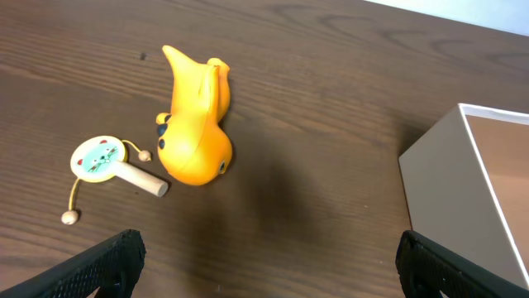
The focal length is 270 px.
The orange duck-shaped toy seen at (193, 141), left of the hand or right of it?

Left.

Exercise: find the lateral displacement from the fingertips to the small drum rattle seen at (97, 162). Report lengths in cm.

Left: 16.6cm.

